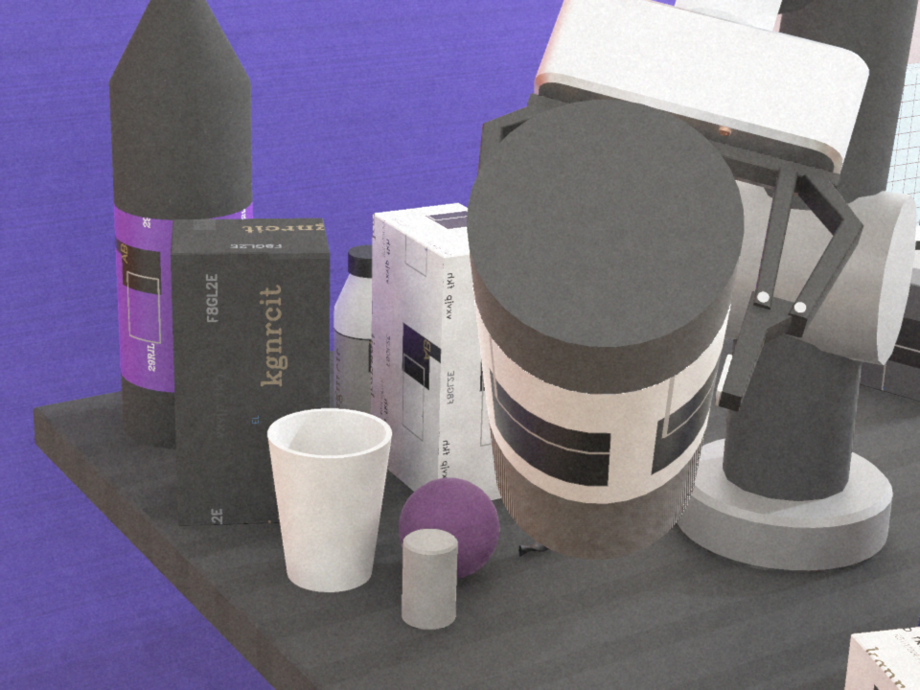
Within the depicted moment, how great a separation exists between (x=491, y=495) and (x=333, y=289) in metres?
0.41

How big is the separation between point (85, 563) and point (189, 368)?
455mm

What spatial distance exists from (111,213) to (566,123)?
2.691 feet

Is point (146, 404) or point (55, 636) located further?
point (55, 636)

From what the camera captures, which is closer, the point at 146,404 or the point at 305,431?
the point at 305,431

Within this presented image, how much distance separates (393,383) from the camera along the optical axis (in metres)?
1.12

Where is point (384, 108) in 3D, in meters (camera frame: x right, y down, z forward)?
(-0.060, -0.190, 1.452)

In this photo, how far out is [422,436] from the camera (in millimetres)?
1098

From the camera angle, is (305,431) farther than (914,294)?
No

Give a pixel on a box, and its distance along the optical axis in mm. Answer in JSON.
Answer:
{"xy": [428, 349], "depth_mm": 1072}

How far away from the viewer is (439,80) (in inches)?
57.92

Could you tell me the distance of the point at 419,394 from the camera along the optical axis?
43.04 inches

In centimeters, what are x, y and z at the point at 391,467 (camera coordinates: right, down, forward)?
(-4.3, 7.7, 114.5)

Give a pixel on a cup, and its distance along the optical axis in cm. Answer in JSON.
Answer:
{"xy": [330, 494], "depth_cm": 96.9}

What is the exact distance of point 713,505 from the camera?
104.1cm

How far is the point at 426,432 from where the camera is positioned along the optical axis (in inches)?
42.96

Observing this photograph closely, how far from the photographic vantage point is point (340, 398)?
3.882 feet

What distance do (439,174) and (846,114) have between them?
0.79 meters

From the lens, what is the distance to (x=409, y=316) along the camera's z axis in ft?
3.57
